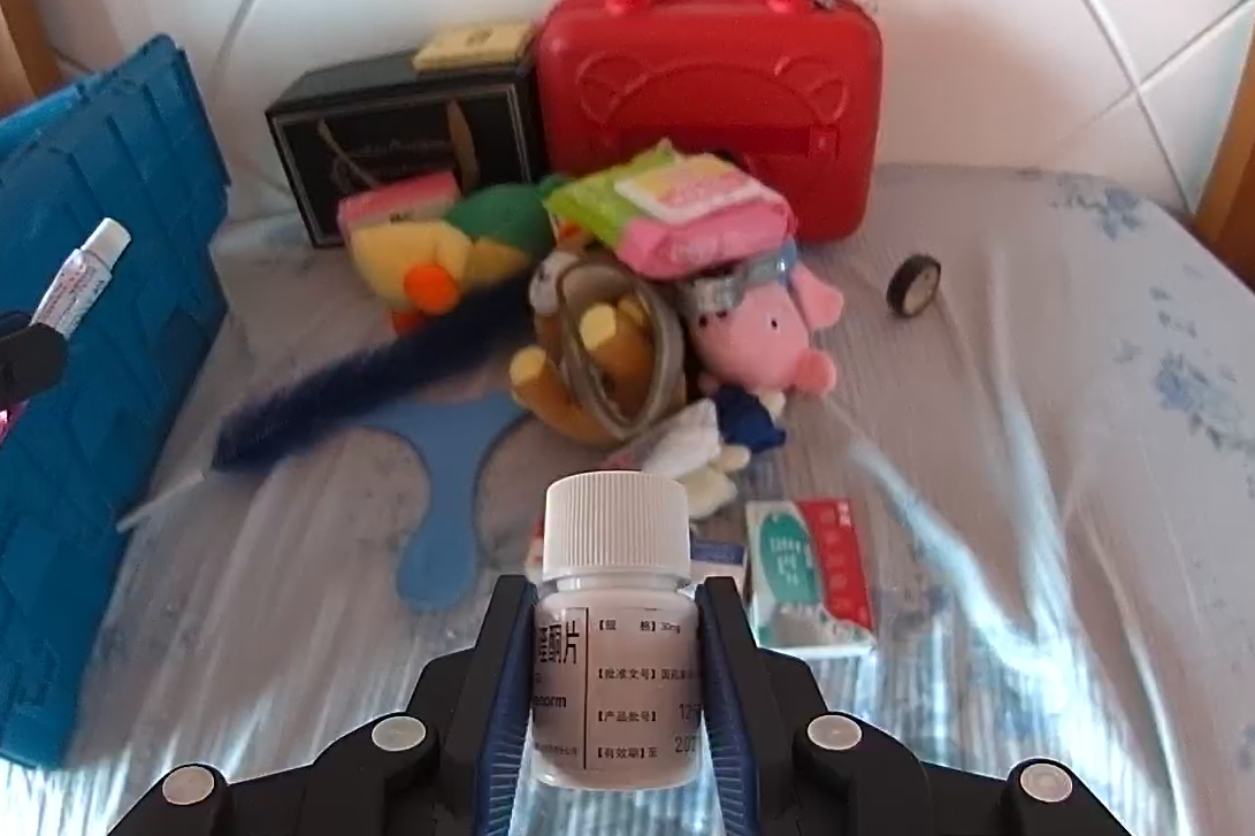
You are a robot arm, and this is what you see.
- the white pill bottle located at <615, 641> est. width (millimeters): 25
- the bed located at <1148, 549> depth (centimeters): 41
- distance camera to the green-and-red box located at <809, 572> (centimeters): 42
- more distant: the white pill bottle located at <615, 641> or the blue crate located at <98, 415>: blue crate
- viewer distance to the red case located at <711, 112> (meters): 0.55
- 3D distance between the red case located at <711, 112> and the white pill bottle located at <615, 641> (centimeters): 53
